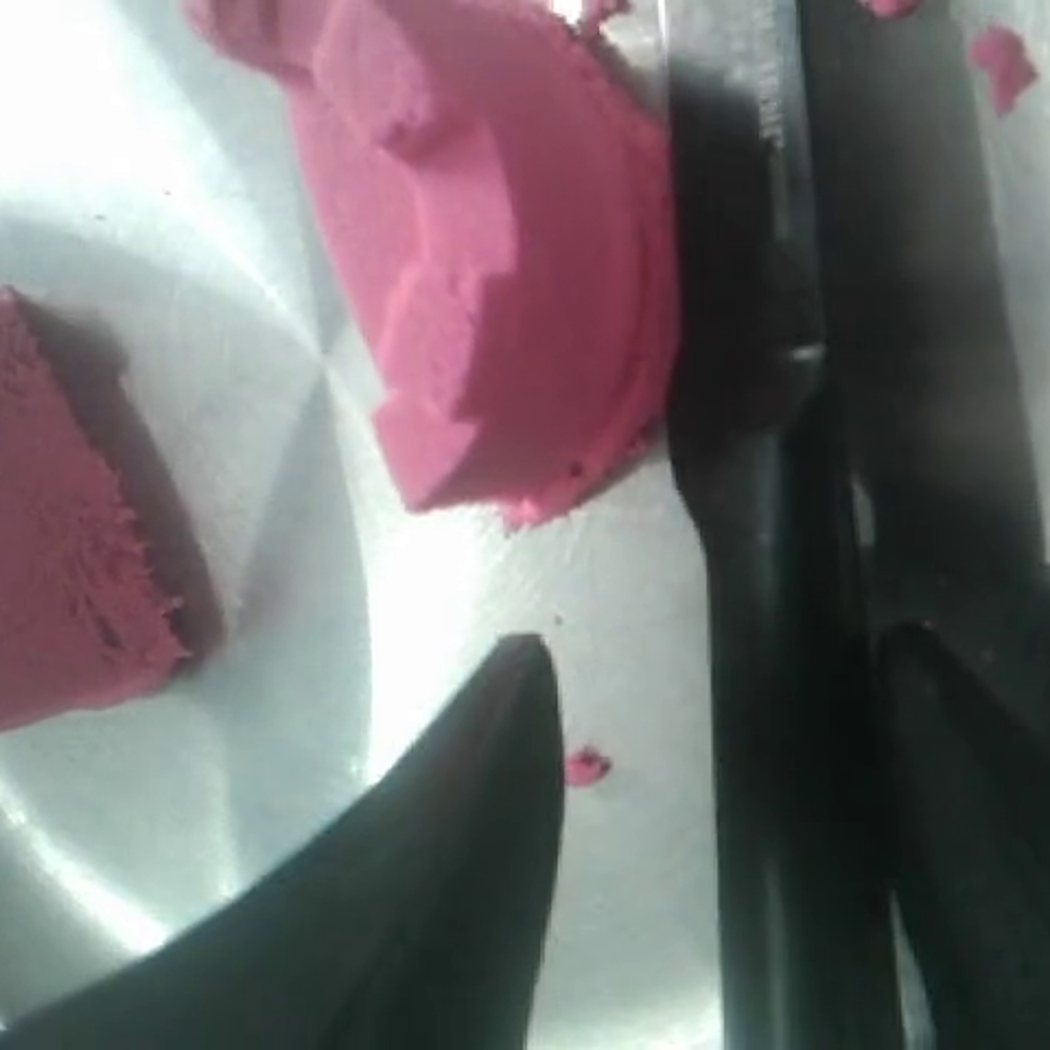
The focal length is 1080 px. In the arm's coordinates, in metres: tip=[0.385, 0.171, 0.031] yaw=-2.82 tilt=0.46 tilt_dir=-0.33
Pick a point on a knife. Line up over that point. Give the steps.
Knife: pixel (744, 327)
Where the gripper would land: (754, 723)
Gap right in the picture: about 0.004 m
Gap up in the picture: about 0.050 m
Picture right, in the arm's axes = (cos(yaw), sin(yaw)) = (cos(-2.82), sin(-2.82)) = (-0.949, -0.316)
Picture up, in the arm's axes = (-sin(yaw), cos(yaw)) = (0.316, -0.949)
Move = gap right * picture right + gap up * picture up = 0.004 * (-0.949, -0.316) + 0.050 * (0.316, -0.949) = (0.012, -0.049) m
Goal = tip + move = (0.385, 0.171) + (0.012, -0.049) = (0.397, 0.122) m
Distance to move = sqrt(0.012^2 + (-0.049)^2) = 0.050 m
Lined up before the move (within 0.02 m)? 0.050 >= 0.02, so no
